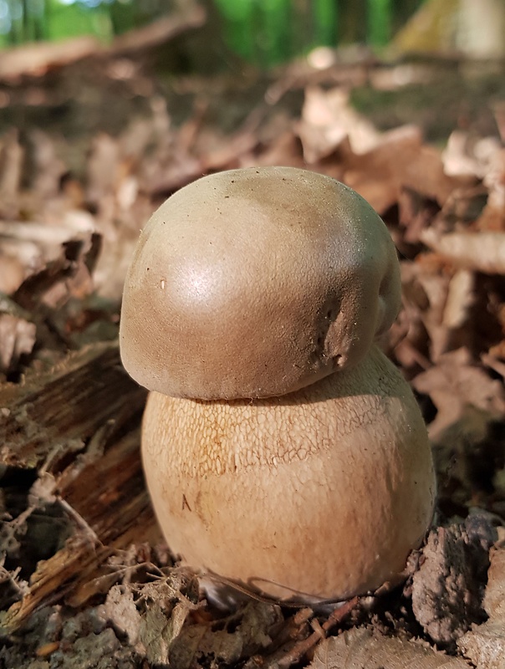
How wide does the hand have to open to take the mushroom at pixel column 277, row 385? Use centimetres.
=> 5.4 cm
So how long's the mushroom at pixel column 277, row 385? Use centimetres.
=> 9.5 cm
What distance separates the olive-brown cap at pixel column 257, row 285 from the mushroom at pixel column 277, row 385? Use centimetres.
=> 2.2 cm
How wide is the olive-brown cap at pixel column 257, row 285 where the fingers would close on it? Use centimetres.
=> 5.9 cm
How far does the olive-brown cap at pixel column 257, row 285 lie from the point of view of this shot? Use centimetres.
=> 16.4 cm
